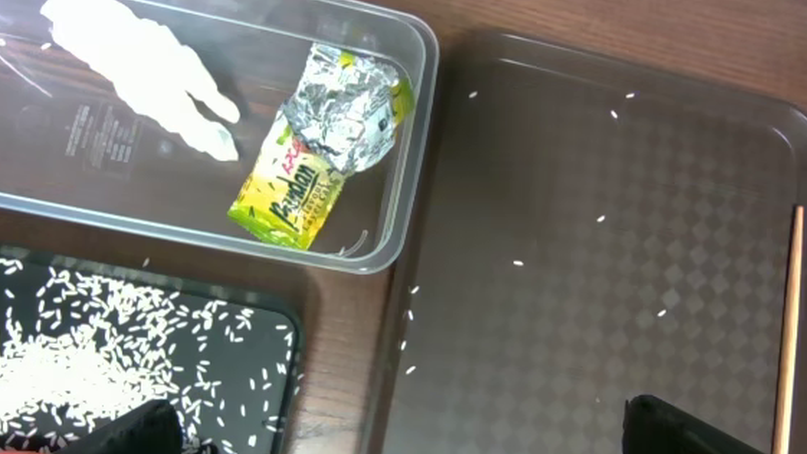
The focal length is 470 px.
The distance from the camera to the black tray at 589,293 is 32 centimeters.
Relative to the gripper, the black tray at 589,293 is on the right.
